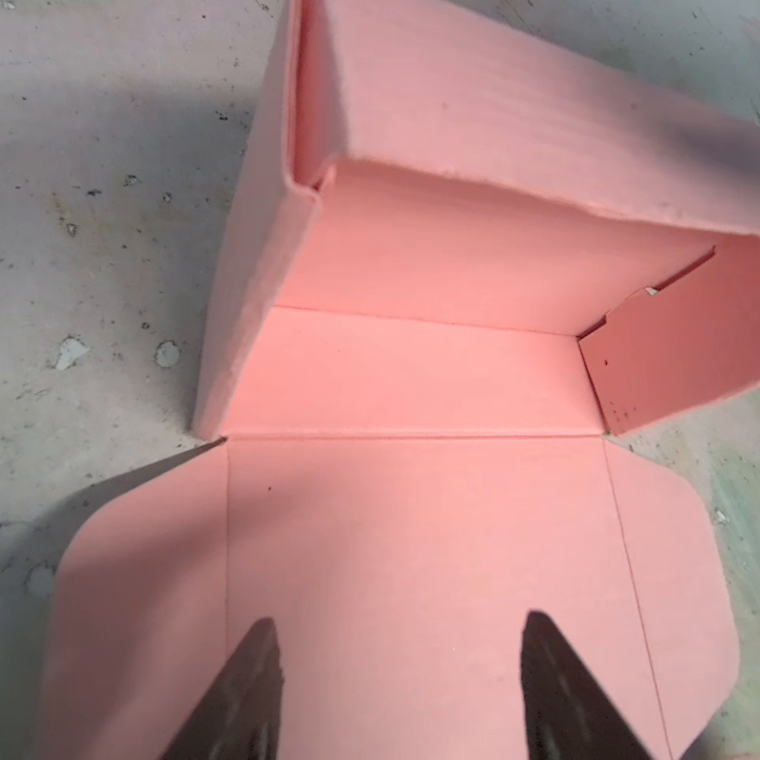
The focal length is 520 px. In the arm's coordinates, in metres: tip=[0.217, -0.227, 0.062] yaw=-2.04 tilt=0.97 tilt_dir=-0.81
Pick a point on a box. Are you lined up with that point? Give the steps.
Box: at (445, 387)
Spot straight below the gripper: (302, 625)
Error right in the picture ≈ 0.046 m
Error up in the picture ≈ 0.067 m
Picture right, in the arm's axes = (cos(yaw), sin(yaw)) = (cos(-2.04), sin(-2.04)) = (-0.452, -0.892)
Picture up, in the arm's axes = (-sin(yaw), cos(yaw)) = (0.892, -0.452)
Move = error right * picture right + error up * picture up = 0.046 * (-0.452, -0.892) + 0.067 * (0.892, -0.452) = (0.039, -0.071) m
Target = tip + move = (0.217, -0.227) + (0.039, -0.071) = (0.256, -0.298) m
Distance to move = sqrt(0.039^2 + (-0.071)^2) = 0.081 m
Lined up (within 0.02 m)? 0.081 >= 0.02, so no
